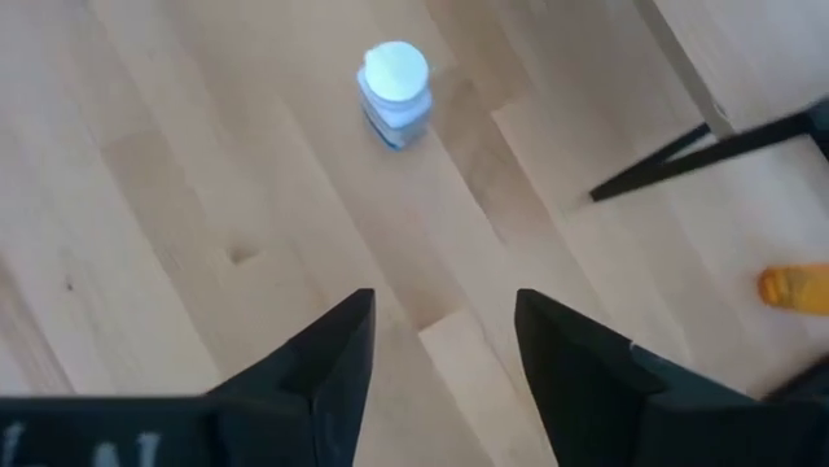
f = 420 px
If the wrist camera were aimed at the orange bottle located at x=793, y=286, which way should it pan to aim at the white bottle located at x=393, y=75, right or left?
=> left
If the white bottle located at x=393, y=75 slid steadily rightward across the picture while the orange bottle located at x=793, y=286 stayed put, would their side-to-side gap shrink at first?
=> yes
